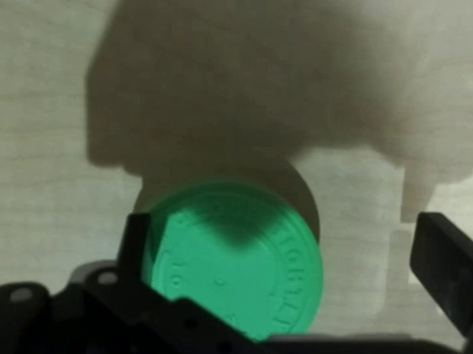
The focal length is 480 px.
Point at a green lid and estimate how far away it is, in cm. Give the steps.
Location: (232, 258)
Endpoints: (149, 211), (321, 294)
Span in pixels = sqrt((321 - 149)**2 + (294 - 211)**2) = 191 px
Actual span ~ 6.5 cm
Distance from the camera = focal length * actual span / span in pixels = 480 * 6.5 / 191 = 16.3 cm
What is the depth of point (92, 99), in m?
0.17
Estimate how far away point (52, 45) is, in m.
0.17
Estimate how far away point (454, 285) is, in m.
0.14
